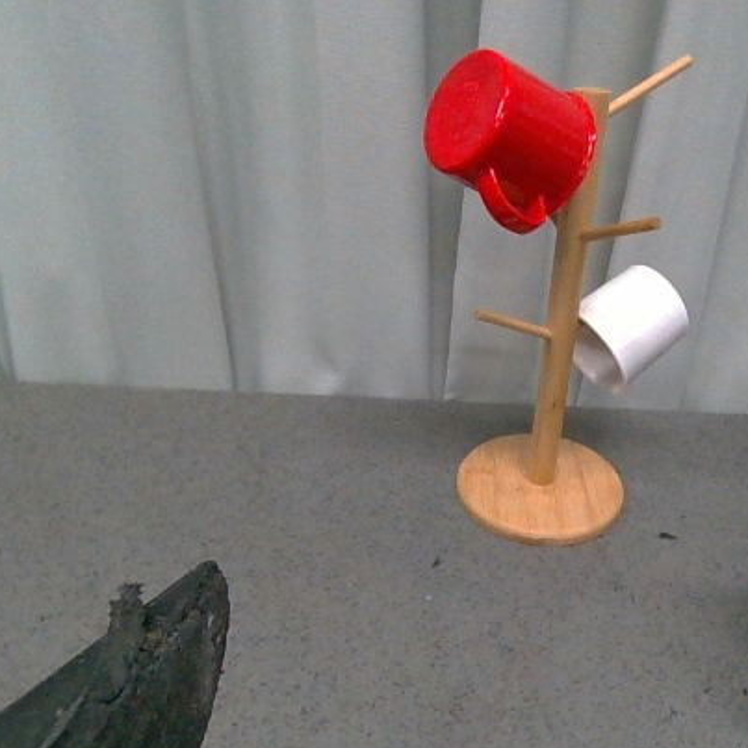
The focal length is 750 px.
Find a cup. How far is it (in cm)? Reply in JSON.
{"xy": [631, 322], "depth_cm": 50.5}
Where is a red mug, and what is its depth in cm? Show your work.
Position in the image: (511, 136)
Edges: (446, 77), (575, 190)
Span in the image = √((575 − 446)² + (190 − 77)²) = 171 px
Actual span ≈ 9.3 cm
Depth = focal length × actual span / span in the image = 750 × 9.3 / 171 = 40.8 cm
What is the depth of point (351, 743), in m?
0.40
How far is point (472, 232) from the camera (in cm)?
59.4
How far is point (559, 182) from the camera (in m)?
0.41
